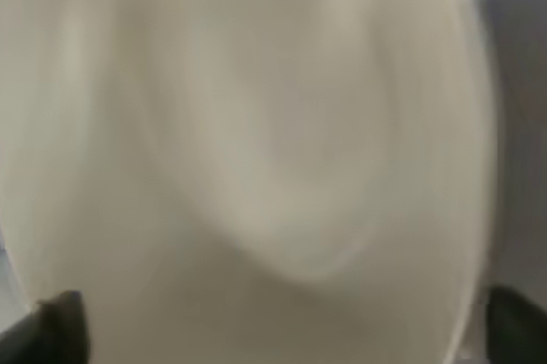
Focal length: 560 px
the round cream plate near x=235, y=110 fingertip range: 5 inches
